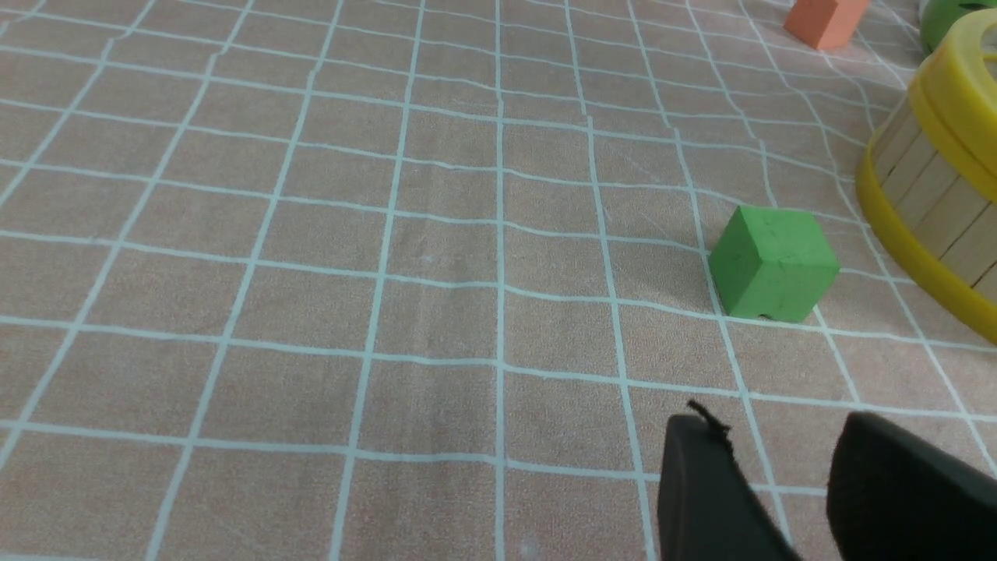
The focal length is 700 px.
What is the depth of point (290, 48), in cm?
40.2
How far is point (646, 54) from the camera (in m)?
0.48
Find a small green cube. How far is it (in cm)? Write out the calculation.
Pixel: (772, 260)
Endpoints: (708, 259), (839, 270)
Apparent size = sqrt((839 - 708)^2 + (270 - 259)^2) = 131 px
Actual size: about 5.6 cm
Distance = focal length * actual size / apparent size = 700 * 5.6 / 131 = 29.9 cm
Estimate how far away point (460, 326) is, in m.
0.28
